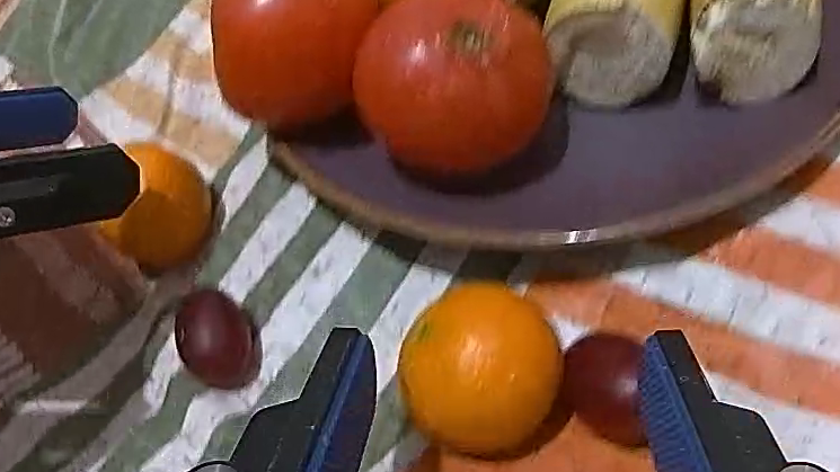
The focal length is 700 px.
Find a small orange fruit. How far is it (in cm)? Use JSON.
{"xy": [480, 357], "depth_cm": 12.5}
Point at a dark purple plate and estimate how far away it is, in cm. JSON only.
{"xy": [663, 163], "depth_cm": 16.5}
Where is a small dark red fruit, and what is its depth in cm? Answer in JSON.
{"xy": [218, 341], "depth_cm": 15.3}
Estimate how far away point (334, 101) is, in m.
0.17
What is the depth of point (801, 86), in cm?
16.8
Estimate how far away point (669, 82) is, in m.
0.19
